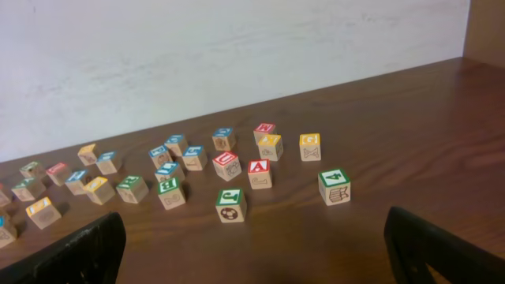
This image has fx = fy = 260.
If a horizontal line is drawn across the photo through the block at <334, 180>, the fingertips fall below it.
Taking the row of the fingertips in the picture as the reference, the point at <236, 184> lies above it.
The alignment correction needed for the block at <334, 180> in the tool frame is 99mm right and 98mm down.
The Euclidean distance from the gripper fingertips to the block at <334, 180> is 233mm.
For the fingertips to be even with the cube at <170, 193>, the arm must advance 219mm.
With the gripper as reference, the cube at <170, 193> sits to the left.
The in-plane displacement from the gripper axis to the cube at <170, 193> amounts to 111mm left and 142mm down.
